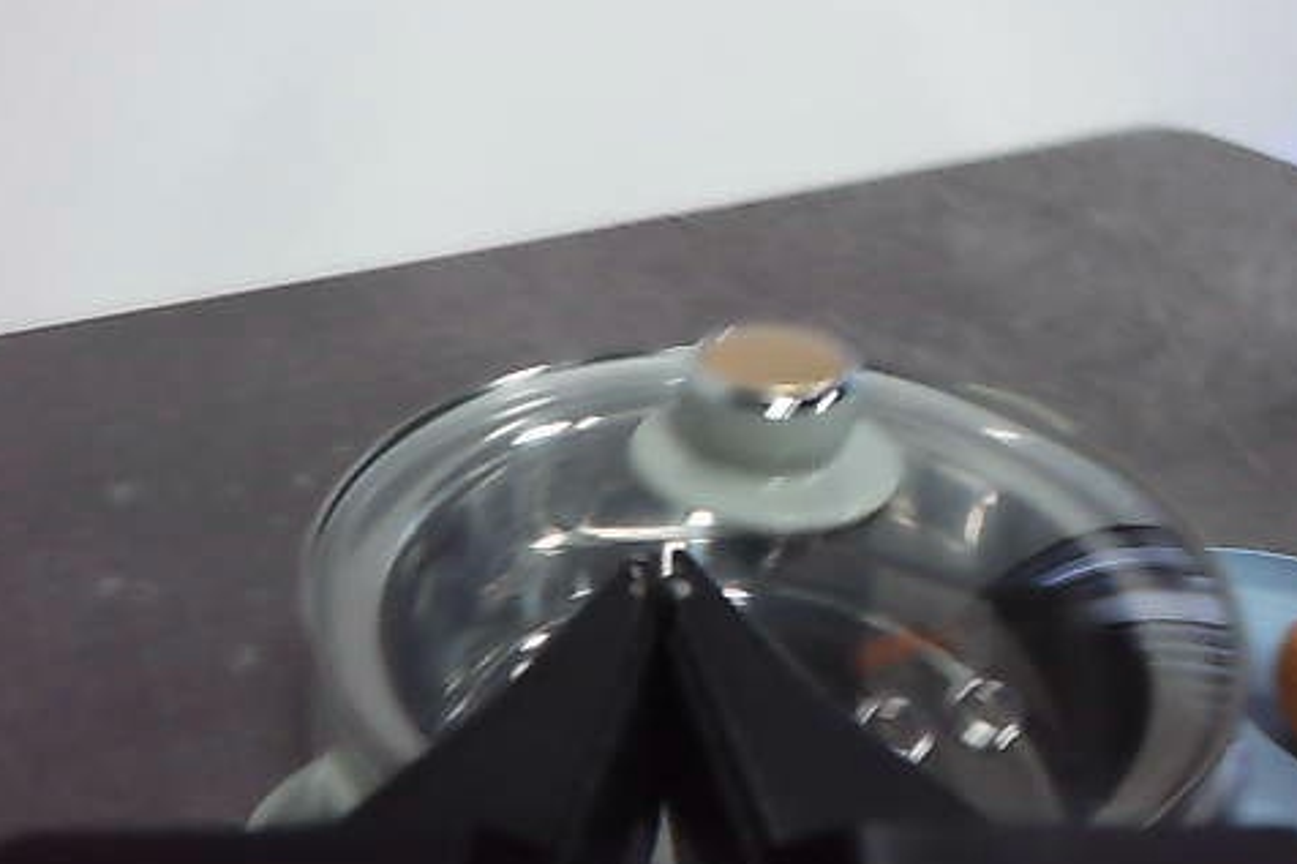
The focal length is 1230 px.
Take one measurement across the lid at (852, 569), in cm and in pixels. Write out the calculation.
Real span ≈ 25.0 cm
Edges: (314, 531), (1227, 597)
Apparent span = √((1227 − 314)² + (597 − 531)²) = 915 px
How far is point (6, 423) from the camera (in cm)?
64.4
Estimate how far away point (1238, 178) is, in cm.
104.8
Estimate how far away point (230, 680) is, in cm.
48.4
